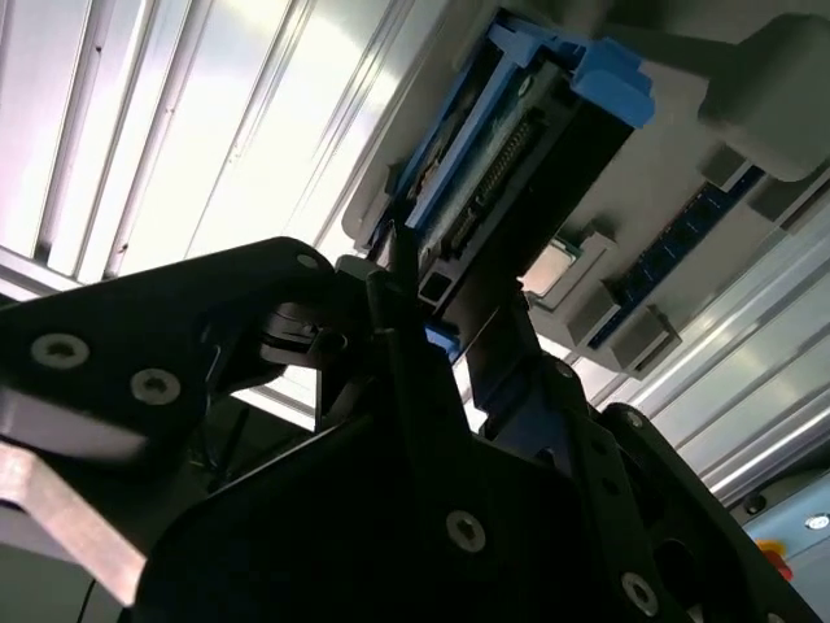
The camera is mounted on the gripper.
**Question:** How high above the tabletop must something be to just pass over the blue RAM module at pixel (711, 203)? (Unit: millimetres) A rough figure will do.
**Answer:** It reaches 29 mm.

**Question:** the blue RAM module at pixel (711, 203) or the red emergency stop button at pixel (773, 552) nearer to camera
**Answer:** Closer: the blue RAM module

